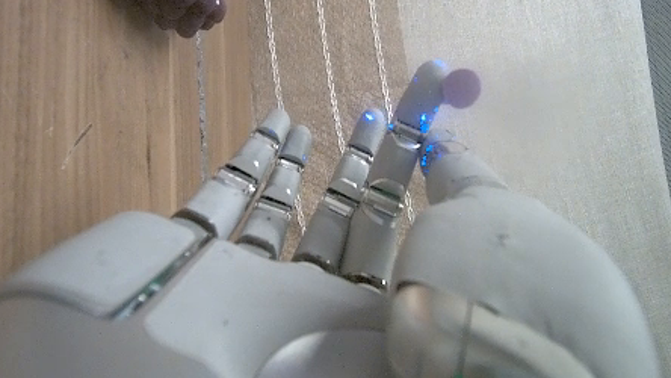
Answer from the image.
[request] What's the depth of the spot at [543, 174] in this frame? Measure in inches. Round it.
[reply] 26 inches
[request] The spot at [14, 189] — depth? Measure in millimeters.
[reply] 154 millimeters
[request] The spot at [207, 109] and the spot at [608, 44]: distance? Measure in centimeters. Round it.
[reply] 77 centimeters
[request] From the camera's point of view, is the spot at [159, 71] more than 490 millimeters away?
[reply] no
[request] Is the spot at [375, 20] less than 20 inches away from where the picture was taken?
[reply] no
